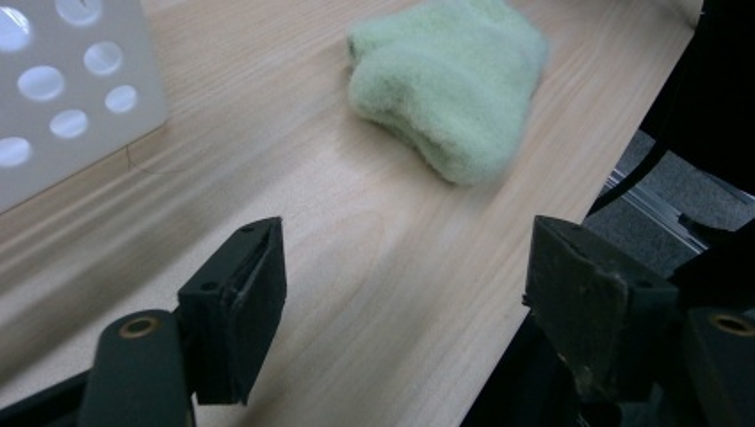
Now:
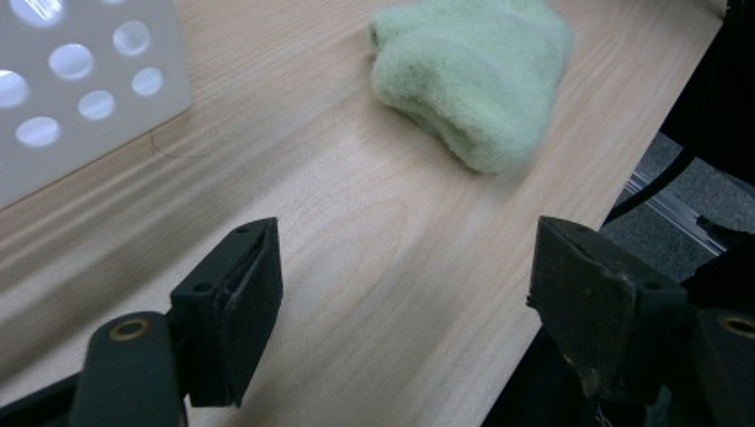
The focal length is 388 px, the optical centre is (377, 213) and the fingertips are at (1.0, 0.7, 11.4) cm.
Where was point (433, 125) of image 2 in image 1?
[410, 137]
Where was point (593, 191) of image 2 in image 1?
[568, 200]
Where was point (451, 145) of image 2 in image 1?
[427, 157]
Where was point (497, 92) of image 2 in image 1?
[471, 106]
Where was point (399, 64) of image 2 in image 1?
[375, 79]
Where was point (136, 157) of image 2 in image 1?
[112, 172]
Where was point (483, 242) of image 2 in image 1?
[459, 253]
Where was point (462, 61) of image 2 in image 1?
[436, 76]
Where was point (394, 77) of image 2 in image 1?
[370, 91]
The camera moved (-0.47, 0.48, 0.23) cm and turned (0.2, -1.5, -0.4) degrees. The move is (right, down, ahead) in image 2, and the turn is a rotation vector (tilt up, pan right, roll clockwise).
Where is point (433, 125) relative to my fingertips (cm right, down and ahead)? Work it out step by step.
Match in image 1: (410, 137)
Lens distortion: small
Corrected for the turn = (410, 137) rotated by (-0.2, 1.5, 0.4) degrees = (421, 138)
Shift in y = 138 - 125 = 13 px
Pixels from centre = 138 - 213 = -75 px
Depth = (focal length * move down - pixels from centre * move ahead) / shift = (388 * 0.48 - (-75) * 0.23) / 13 = (186.24 - (-17.25)) / 13 = 203.49 / 13 = 15.7 cm
Right of the camera = (x - centre x) * depth / focal length = (433 - 377) * 15.7 / 388 = 2.3 cm
Down from the camera = (y - centre y) * depth / focal length = (125 - 213) * 15.7 / 388 = -3.6 cm
From the fingertips = (right, down, depth) - fingertips = (2.3, -3.6, 15.7) - (1.0, 0.7, 11.4) = (1.3, -4.3, 4.3) cm
Would closing now pinch that exact spot? no
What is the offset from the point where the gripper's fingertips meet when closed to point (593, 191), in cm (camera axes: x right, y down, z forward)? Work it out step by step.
Match in image 1: (568, 200)
Lens distortion: small, but the point shifts too little to triangulate reliably
Estimated depth ~ 16.2 cm
Right of the camera = (x - centre x) * depth / focal length = (593 - 377) * 16.2 / 388 = 9.0 cm
Down from the camera = (y - centre y) * depth / focal length = (191 - 213) * 16.2 / 388 = -0.9 cm
From the fingertips = (right, down, depth) - fingertips = (9.0, -0.9, 16.2) - (1.0, 0.7, 11.4) = (8.0, -1.6, 4.8) cm
Would closing now pinch that exact spot? no
